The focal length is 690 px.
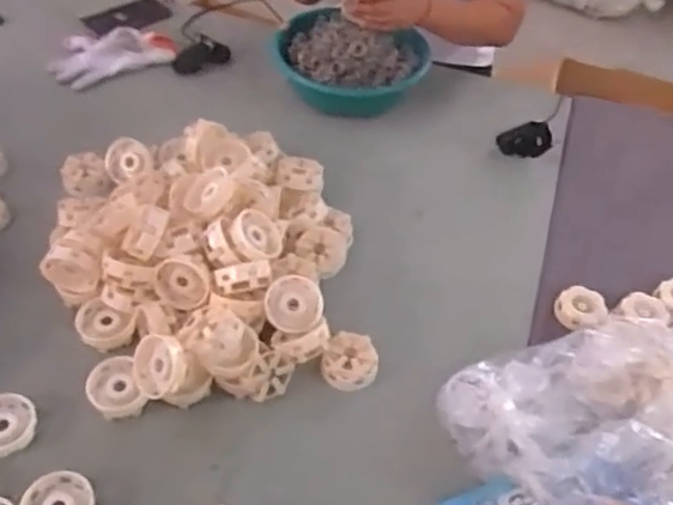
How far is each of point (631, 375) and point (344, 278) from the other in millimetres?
401

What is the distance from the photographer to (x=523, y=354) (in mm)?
827

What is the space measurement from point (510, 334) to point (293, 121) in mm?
521

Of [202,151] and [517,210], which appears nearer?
[202,151]

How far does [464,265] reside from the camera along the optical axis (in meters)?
1.004

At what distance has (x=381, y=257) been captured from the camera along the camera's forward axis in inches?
40.02

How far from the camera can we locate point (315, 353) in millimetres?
799

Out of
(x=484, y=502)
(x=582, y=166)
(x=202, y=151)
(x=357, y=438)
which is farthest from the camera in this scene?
(x=582, y=166)

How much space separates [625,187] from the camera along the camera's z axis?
3.766 feet

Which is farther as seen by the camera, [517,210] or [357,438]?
[517,210]

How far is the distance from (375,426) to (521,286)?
12.90 inches

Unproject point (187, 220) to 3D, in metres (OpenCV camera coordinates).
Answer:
(-0.186, -0.040, 0.858)

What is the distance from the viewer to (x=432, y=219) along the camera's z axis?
105.0 cm

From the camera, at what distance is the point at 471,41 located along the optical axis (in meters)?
1.266

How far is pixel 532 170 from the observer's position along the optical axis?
3.698 feet

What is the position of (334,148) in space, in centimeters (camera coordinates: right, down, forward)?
(-0.3, -17.1, 113.6)

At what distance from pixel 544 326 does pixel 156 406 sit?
19.40 inches

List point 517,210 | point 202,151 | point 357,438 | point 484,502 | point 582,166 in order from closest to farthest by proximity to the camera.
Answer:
1. point 484,502
2. point 357,438
3. point 202,151
4. point 517,210
5. point 582,166

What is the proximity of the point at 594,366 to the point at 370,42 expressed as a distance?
0.633m

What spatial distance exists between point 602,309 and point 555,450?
9.77 inches

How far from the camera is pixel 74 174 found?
1.010m

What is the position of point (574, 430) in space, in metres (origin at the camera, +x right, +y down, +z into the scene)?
(0.252, 0.189, 0.729)

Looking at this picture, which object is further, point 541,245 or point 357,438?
point 541,245
